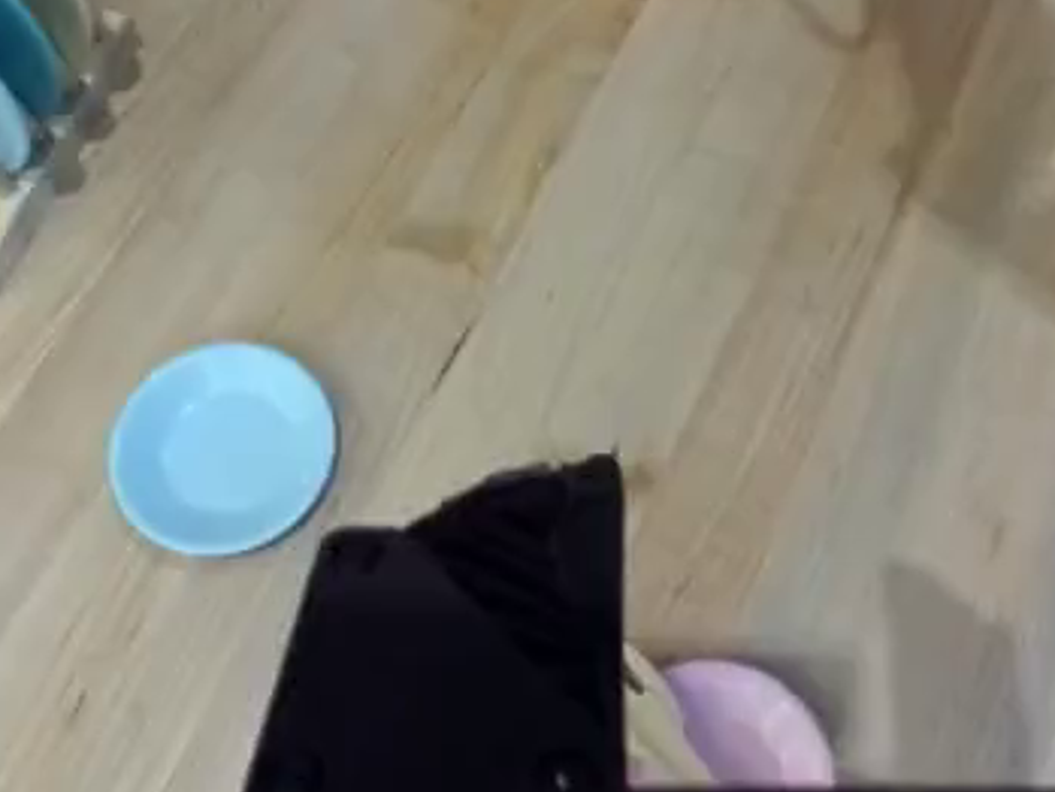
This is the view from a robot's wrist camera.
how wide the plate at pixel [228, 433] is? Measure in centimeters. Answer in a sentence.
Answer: I'd say 7.9cm.
